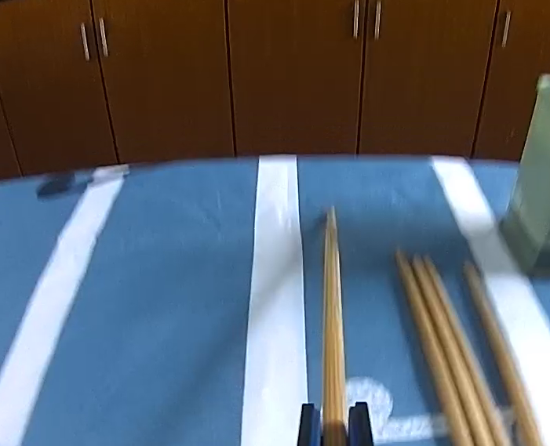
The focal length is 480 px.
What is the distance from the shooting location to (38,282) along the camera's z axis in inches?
11.00

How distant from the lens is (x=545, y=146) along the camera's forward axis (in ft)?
0.786

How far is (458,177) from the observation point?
0.357m

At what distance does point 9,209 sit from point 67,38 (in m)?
1.164

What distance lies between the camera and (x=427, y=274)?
26.7cm

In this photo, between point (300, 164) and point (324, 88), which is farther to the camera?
point (324, 88)

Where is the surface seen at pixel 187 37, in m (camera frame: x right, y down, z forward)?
(-0.259, -0.542, 1.314)

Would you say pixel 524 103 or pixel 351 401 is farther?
pixel 524 103

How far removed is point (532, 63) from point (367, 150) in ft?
2.018

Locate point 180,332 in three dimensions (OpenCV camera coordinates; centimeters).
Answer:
(-4.9, 5.5, 24.2)

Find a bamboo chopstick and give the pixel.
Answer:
[333, 306]

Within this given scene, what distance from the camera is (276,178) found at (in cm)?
35.9

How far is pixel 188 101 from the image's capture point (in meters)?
1.434

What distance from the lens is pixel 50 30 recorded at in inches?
50.01

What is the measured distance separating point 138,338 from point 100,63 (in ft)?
4.331

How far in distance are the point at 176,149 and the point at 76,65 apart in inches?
17.02

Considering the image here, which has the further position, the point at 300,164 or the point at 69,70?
the point at 69,70

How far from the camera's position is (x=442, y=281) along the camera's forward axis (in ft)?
0.870
